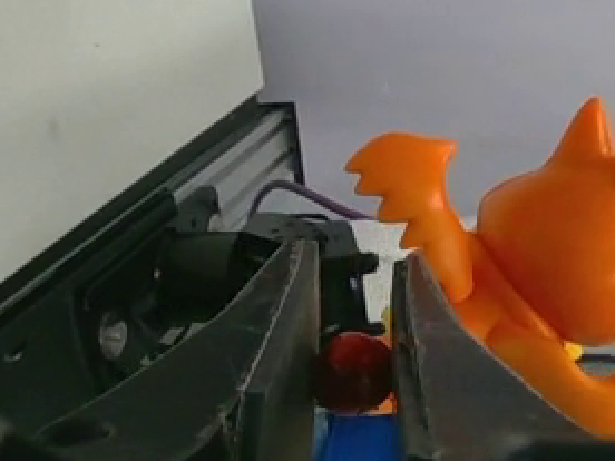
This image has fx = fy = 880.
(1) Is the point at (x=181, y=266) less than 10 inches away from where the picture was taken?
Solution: nope
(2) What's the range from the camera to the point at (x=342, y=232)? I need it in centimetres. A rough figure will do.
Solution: approx. 55 centimetres
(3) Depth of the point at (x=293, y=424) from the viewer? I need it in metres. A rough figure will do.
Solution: approx. 0.11 metres
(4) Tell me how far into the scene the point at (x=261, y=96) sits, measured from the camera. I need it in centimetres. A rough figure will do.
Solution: approx. 86 centimetres
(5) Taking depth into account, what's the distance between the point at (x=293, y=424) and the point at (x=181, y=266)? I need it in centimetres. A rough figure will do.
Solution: approx. 49 centimetres
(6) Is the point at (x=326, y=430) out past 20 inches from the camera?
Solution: yep
